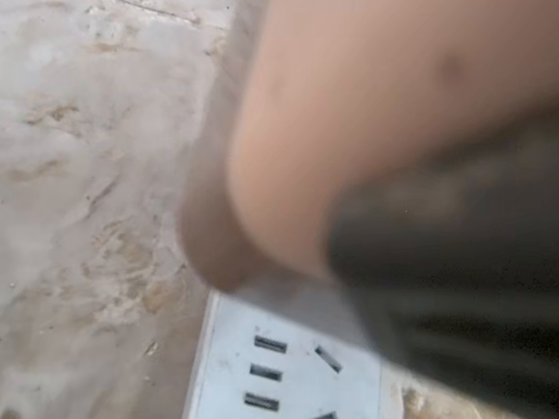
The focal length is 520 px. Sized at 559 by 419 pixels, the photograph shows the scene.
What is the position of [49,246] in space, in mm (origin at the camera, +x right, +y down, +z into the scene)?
(-62, 10, 139)

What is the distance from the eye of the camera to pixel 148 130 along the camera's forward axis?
0.550 feet

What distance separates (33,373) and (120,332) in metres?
0.022

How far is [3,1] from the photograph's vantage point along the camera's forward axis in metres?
0.175

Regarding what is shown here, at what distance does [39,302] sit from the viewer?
0.130 m

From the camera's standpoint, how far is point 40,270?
13.5 cm

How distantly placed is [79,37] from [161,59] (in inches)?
1.06

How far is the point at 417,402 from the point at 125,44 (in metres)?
0.143

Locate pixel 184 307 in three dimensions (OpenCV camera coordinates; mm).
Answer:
(-27, 26, 142)

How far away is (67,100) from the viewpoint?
0.537ft

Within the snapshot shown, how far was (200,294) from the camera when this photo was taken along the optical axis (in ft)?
0.476

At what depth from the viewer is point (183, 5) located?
20.0 centimetres

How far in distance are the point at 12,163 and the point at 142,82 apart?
5.0cm

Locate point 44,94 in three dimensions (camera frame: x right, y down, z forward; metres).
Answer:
(-0.072, -0.032, 0.162)

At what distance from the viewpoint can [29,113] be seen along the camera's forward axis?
0.516 ft

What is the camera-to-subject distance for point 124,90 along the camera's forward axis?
173 millimetres
